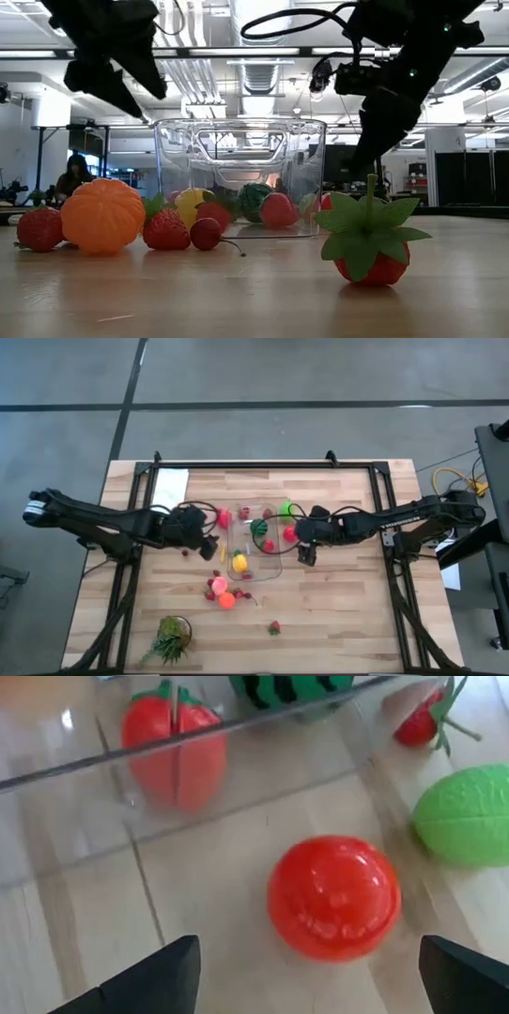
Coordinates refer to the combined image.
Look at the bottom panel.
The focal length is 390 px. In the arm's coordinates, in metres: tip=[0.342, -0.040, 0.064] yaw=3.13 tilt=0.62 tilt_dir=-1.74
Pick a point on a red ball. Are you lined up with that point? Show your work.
Red ball: at (335, 899)
Spot straight below the gripper: (290, 965)
Error right in the picture ≈ 0.012 m
Error up in the picture ≈ 0.022 m
Picture right, in the arm's axes = (cos(yaw), sin(yaw)) = (cos(3.13), sin(3.13)) = (-1.000, 0.012)
Picture up, in the arm's axes = (-sin(yaw), cos(yaw)) = (-0.012, -1.000)
Move = error right × picture right + error up × picture up = 0.012 × (-1.000, 0.012) + 0.022 × (-0.012, -1.000) = (-0.012, -0.022) m
New position = tip + move = (0.342, -0.040) + (-0.012, -0.022) = (0.330, -0.062) m
Length of the move = √((-0.012)² + (-0.022)²) = 0.025 m
Lined up (within 0.02 m)? 0.025 ≥ 0.02, so no
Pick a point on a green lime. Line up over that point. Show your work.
Green lime: at (492, 814)
Spot straight below the gripper: (290, 965)
Error right in the picture ≈ 0.081 m
Error up in the picture ≈ 0.062 m
Picture right, in the arm's axes = (cos(yaw), sin(yaw)) = (cos(3.13), sin(3.13)) = (-1.000, 0.012)
Picture up, in the arm's axes = (-sin(yaw), cos(yaw)) = (-0.012, -1.000)
Move = error right × picture right + error up × picture up = 0.081 × (-1.000, 0.012) + 0.062 × (-0.012, -1.000) = (-0.082, -0.061) m
New position = tip + move = (0.342, -0.040) + (-0.082, -0.061) = (0.260, -0.101) m
Length of the move = √((-0.082)² + (-0.061)²) = 0.102 m
Already lined up (within 0.02 m)? 0.102 ≥ 0.02, so no
